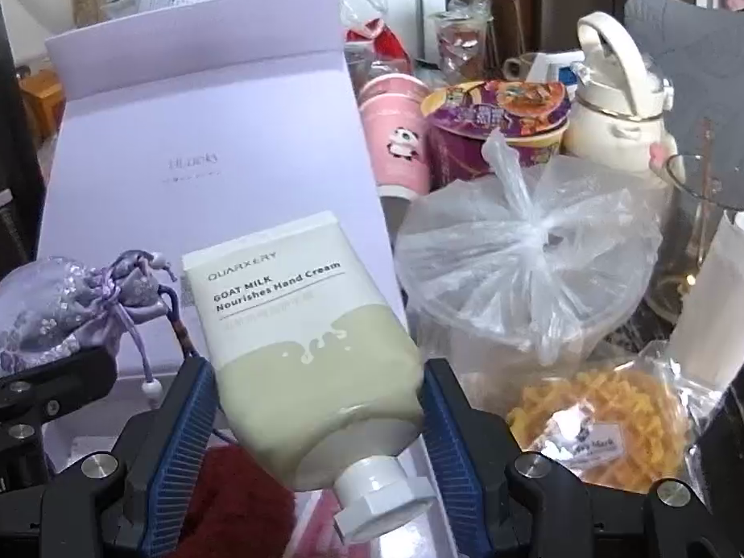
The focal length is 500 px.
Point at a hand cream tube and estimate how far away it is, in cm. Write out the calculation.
Position in the image: (301, 332)
Edges: (225, 413), (418, 353)
Size in the image = √((418 - 225)² + (413 - 353)²) = 202 px
Physical size ≈ 4.7 cm
Depth = focal length × physical size / size in the image = 500 × 4.7 / 202 = 11.6 cm
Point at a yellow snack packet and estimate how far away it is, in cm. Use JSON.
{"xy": [602, 429], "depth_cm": 19.6}
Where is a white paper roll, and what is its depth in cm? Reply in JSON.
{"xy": [738, 299], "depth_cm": 19.1}
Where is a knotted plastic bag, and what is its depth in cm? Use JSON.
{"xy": [527, 268], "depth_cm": 23.4}
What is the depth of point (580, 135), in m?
0.360
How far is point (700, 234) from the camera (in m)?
0.271
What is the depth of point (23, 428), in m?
0.101
